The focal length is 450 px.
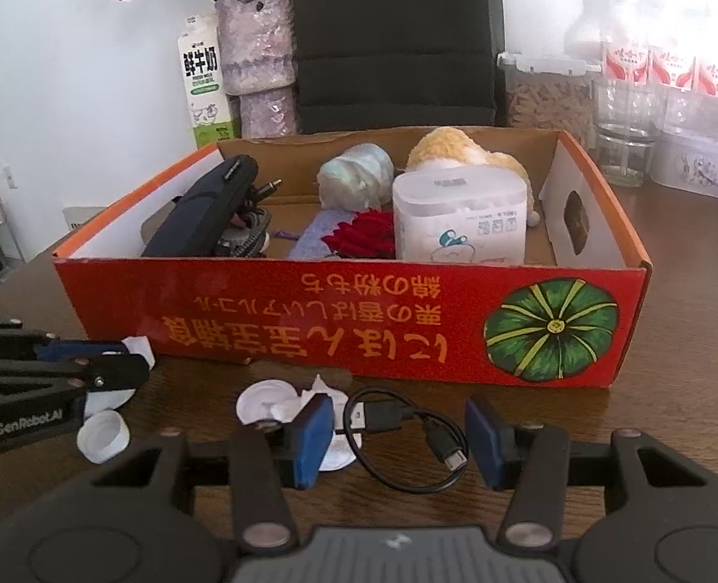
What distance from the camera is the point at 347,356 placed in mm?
215

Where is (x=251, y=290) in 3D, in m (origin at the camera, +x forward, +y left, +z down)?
(0.202, 0.050, -0.001)

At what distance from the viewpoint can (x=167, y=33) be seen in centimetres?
69.8

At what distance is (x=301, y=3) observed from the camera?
482mm

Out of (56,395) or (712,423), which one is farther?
(712,423)

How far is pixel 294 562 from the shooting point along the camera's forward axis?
0.050m

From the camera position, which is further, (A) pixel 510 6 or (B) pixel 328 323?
(A) pixel 510 6

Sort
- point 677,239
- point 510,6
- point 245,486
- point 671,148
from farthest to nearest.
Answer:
point 510,6 → point 671,148 → point 677,239 → point 245,486

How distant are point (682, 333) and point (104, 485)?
28.0 cm

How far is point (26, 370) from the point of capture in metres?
0.132

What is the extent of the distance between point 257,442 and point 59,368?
11.8 cm

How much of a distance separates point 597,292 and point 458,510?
10.3 centimetres

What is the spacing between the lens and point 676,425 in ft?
0.538

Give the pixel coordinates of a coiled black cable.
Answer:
(410,435)

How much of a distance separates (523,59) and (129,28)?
2.578 ft

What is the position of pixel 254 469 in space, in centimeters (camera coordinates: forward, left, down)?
(7.4, 1.9, 3.2)

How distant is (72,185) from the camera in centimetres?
106.9

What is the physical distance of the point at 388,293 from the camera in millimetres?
185
